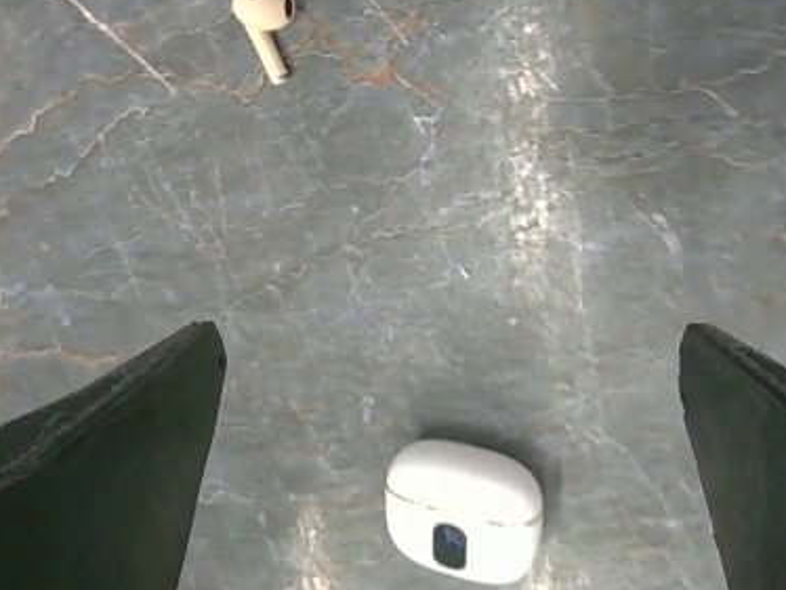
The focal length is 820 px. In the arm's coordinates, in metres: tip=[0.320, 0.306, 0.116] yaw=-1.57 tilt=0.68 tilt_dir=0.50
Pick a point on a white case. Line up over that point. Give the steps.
White case: at (471, 488)
Spot straight below the gripper: (581, 205)
Error right in the picture ~ -0.028 m
Error up in the picture ~ -0.090 m
Picture right, in the arm's axes = (cos(yaw), sin(yaw)) = (cos(-1.57), sin(-1.57)) = (0.001, -1.000)
Picture up, in the arm's axes = (-sin(yaw), cos(yaw)) = (1.000, 0.001)
Move = error right * picture right + error up * picture up = -0.028 * (0.001, -1.000) + (-0.090) * (1.000, 0.001) = (-0.090, 0.028) m
Goal = tip + move = (0.320, 0.306) + (-0.090, 0.028) = (0.230, 0.334) m
Distance to move = sqrt((-0.090)**2 + 0.028**2) = 0.094 m
Lined up to begin with (within 0.02 m)? 0.094 >= 0.02, so no
